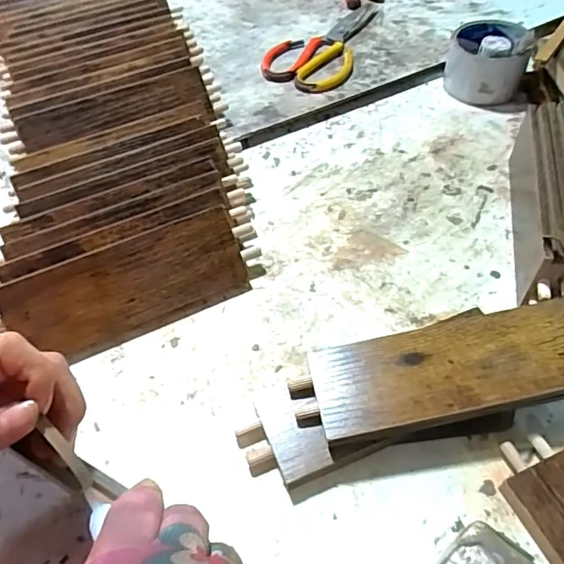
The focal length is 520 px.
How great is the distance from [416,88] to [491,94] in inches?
3.32

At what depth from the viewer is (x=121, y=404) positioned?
1.243 ft

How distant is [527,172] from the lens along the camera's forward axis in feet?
1.62

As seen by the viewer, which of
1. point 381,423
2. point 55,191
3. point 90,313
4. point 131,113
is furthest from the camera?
point 131,113

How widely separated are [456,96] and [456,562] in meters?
0.50

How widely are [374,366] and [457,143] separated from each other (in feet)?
1.01

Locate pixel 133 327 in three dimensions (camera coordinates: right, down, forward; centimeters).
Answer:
(-11.8, 3.7, 41.2)

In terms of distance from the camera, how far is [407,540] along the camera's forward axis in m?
0.31

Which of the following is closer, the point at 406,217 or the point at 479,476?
the point at 479,476

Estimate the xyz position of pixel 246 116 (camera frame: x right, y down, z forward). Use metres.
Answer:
(-0.039, -0.182, 0.571)

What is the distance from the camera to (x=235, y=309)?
42.6cm

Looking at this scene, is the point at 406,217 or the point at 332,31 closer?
the point at 406,217

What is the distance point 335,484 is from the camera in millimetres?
333

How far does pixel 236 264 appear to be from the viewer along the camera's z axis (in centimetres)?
43.2

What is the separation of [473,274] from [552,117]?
157mm

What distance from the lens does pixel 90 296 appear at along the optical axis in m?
0.40

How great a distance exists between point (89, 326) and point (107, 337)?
0.02 metres

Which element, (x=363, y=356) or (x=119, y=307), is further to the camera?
(x=119, y=307)

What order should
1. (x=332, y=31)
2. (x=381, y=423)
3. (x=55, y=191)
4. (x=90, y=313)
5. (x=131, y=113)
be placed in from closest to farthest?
(x=381, y=423) → (x=90, y=313) → (x=55, y=191) → (x=131, y=113) → (x=332, y=31)

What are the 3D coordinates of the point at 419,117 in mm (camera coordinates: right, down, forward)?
(153, -184, 579)

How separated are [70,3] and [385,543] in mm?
691

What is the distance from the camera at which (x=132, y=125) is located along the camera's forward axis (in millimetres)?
500

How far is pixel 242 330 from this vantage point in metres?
0.41
